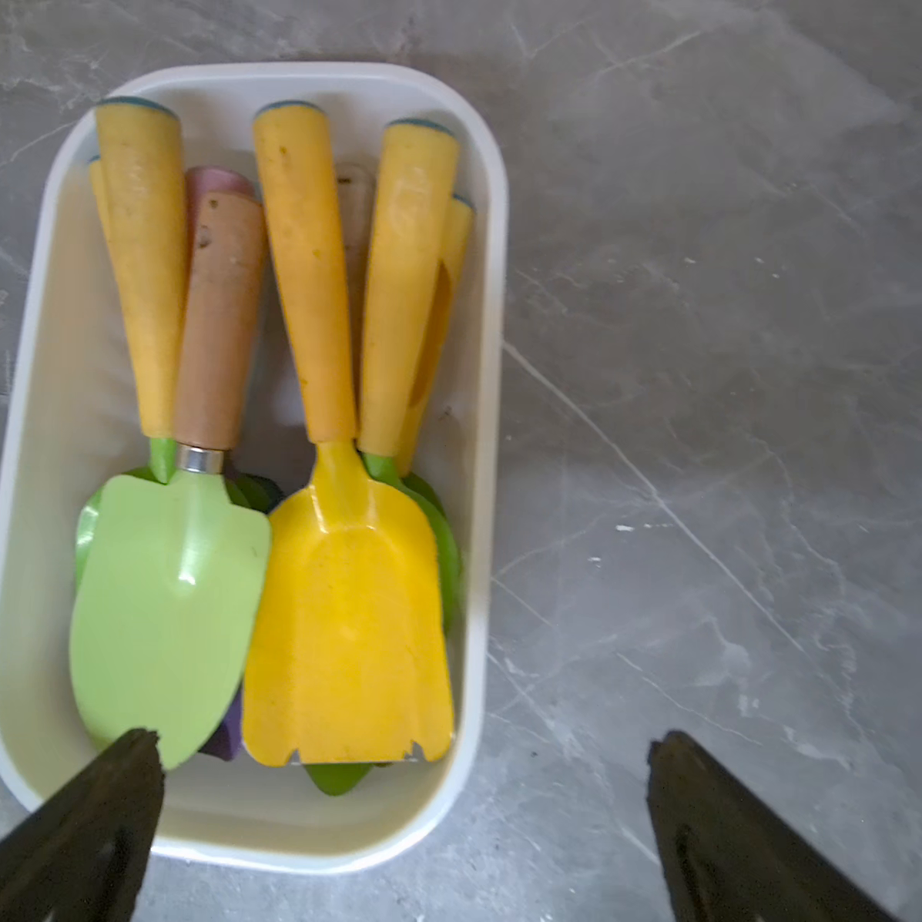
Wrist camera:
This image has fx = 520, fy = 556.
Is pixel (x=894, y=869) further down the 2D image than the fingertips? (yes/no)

yes

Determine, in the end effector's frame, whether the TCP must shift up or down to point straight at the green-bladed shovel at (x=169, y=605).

down

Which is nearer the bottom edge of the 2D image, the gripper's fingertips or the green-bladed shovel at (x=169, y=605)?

the gripper's fingertips

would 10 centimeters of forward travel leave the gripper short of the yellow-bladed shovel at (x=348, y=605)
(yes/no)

no

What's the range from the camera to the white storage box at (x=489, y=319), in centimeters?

roughly 17.2 centimeters

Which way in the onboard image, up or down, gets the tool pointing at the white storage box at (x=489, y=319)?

up

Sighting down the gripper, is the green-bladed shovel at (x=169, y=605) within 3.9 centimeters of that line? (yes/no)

no

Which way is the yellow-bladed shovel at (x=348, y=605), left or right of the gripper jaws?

left

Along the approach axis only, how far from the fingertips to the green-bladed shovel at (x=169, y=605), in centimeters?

roughly 8.5 centimeters

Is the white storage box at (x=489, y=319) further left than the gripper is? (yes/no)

no

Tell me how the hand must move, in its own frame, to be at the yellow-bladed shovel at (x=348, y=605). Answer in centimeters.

left: 1.5 centimeters, down: 3.5 centimeters and forward: 7.9 centimeters

